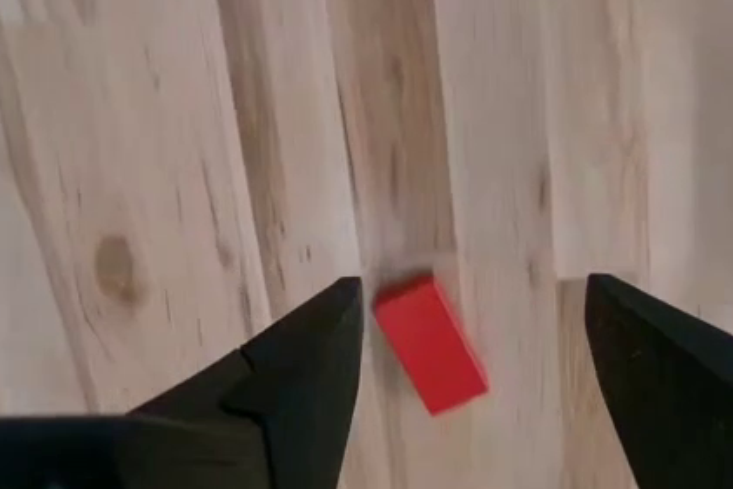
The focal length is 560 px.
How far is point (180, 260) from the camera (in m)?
0.249
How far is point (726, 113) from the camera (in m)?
0.247
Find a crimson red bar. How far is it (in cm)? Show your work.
Position in the image: (430, 343)
Edges: (397, 278), (461, 406)
Size in pixels = √((461 - 397)² + (406 - 278)²) = 143 px
Physical size ≈ 6.5 cm
Distance from the camera = focal length · physical size / size in pixels = 560 · 6.5 / 143 = 25.5 cm
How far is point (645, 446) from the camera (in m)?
0.083
